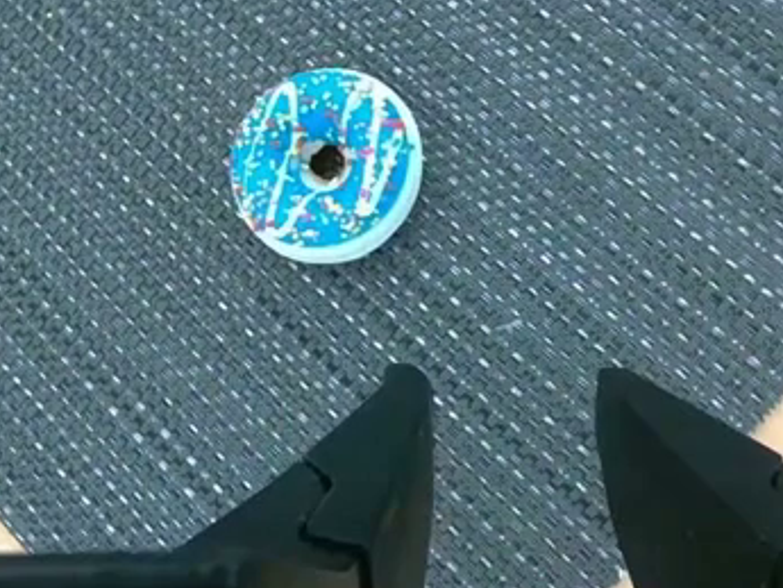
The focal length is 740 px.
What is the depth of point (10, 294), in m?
0.209
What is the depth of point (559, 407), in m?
0.176
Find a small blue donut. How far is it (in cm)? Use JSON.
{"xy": [330, 141], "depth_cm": 17.9}
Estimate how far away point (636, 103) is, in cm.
18.2
